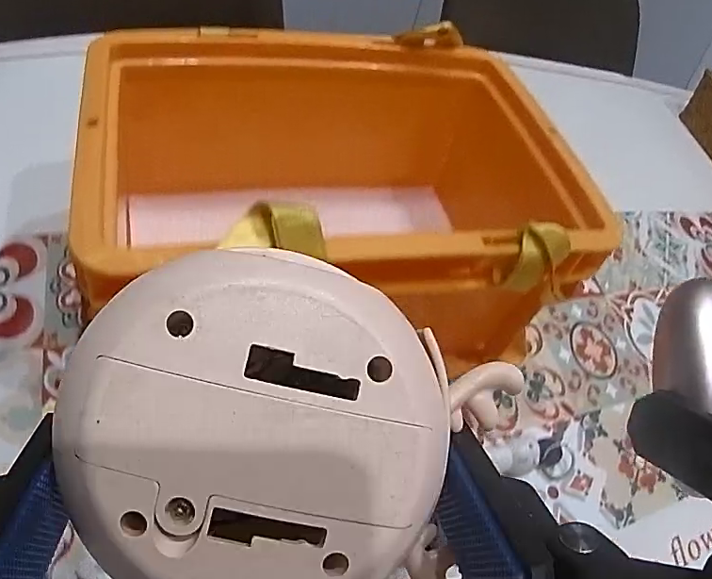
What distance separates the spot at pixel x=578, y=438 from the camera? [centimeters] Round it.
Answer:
40
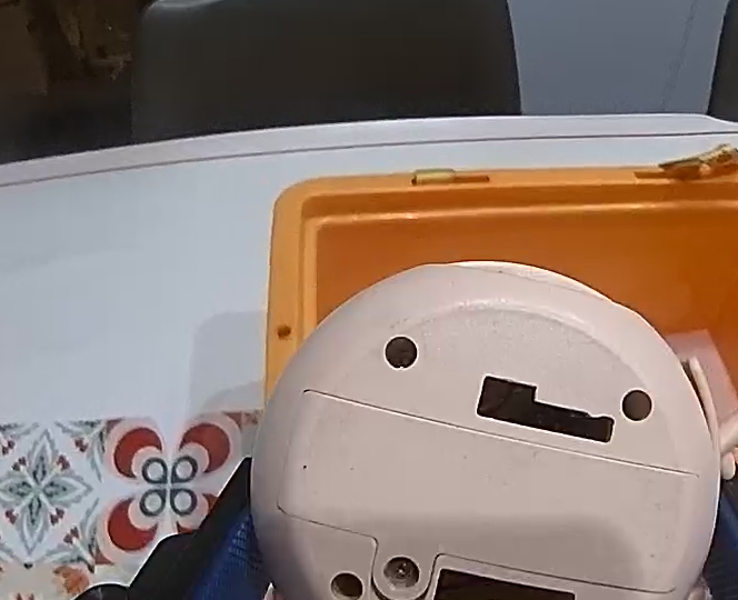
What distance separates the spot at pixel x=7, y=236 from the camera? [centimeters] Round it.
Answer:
54
